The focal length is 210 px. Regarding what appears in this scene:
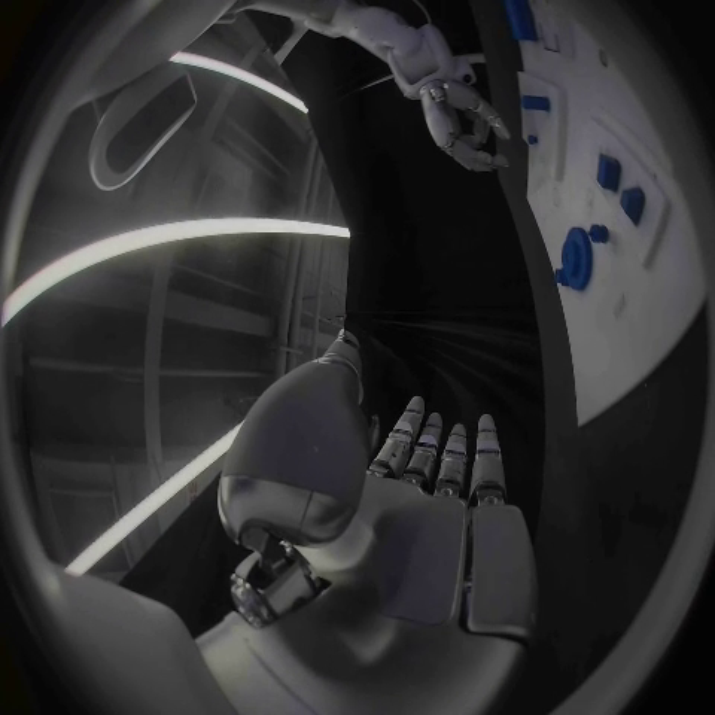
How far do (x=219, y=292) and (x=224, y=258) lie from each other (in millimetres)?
284

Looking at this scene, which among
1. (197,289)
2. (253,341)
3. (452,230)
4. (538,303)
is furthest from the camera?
(253,341)

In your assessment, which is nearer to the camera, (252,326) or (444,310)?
(444,310)

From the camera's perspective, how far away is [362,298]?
1480mm

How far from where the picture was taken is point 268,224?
131.6 centimetres

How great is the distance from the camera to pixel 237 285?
184.2 cm

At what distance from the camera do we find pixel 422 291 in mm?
1198

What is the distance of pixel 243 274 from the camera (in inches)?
74.11

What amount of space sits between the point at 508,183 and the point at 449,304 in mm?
780

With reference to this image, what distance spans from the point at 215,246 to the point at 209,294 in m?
0.384

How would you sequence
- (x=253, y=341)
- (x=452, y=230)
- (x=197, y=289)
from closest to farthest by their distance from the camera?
(x=452, y=230), (x=197, y=289), (x=253, y=341)

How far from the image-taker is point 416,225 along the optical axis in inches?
46.63

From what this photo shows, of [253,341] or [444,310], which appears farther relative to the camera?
[253,341]

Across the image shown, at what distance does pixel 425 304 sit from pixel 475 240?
436 millimetres

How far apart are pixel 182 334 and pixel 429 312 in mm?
2041

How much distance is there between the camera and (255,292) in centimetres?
203.8

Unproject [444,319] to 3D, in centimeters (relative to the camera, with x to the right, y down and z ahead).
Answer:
(49.7, -18.0, 111.4)

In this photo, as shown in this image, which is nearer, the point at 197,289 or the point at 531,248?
the point at 531,248

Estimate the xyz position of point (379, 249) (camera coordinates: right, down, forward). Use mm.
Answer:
(140, -627, 1373)

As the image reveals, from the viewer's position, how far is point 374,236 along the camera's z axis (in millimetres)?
1387

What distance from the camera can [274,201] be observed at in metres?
2.014

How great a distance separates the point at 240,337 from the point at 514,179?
90.78 inches

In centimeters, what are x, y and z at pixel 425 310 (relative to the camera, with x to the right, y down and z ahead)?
(40.3, -23.3, 118.9)
